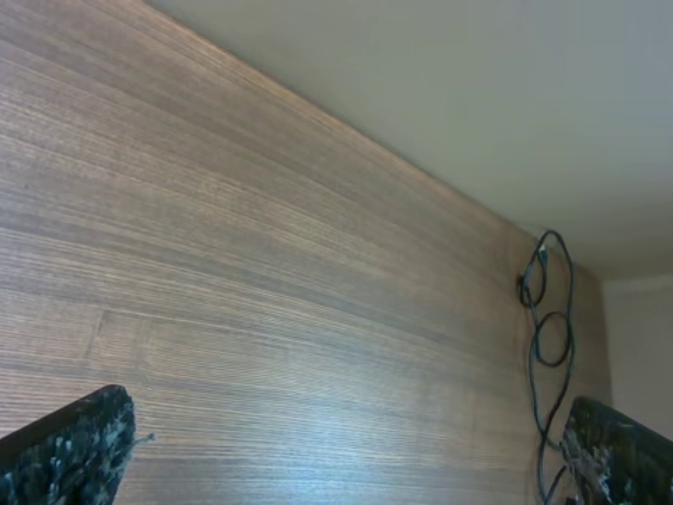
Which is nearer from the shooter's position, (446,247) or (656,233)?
(446,247)

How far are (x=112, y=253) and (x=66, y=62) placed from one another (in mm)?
160

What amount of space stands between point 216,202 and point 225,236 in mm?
33

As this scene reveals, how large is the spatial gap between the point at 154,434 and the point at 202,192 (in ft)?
0.684

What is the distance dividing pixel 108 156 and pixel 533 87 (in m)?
0.419

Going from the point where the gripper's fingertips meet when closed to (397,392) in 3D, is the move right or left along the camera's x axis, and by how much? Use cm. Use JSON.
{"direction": "right", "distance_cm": 6.8}

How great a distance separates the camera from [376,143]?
1.936 ft

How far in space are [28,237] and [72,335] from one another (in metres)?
0.077

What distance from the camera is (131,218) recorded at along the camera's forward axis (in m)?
0.380

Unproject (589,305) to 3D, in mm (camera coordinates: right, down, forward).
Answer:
(519, 108, 905)

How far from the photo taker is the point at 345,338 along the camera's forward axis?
49.4 centimetres

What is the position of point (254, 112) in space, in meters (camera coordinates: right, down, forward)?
(-0.085, -0.146, 0.480)

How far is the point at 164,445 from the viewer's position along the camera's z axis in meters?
0.361

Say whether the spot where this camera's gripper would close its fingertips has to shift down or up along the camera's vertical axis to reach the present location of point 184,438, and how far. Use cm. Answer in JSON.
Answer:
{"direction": "down", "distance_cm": 11.6}

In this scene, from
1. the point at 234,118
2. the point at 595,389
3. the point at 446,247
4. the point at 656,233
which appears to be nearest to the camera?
the point at 234,118

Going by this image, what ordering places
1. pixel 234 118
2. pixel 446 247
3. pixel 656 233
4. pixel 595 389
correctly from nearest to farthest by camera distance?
pixel 234 118, pixel 446 247, pixel 656 233, pixel 595 389

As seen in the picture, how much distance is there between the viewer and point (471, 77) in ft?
1.551

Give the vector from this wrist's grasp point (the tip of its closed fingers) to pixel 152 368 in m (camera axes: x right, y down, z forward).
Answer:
(-0.149, 0.058, 0.271)

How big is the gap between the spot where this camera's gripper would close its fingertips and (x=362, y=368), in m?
0.418

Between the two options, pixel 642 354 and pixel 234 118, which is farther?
pixel 642 354

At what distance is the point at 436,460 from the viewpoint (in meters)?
0.544

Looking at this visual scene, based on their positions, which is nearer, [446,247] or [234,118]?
[234,118]

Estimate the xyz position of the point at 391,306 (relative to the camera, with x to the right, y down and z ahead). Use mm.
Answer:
(68, 65, 549)

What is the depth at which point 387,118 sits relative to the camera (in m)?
0.551

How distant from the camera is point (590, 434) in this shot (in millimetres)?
84

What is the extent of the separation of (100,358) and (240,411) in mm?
125

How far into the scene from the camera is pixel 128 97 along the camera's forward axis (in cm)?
39.9
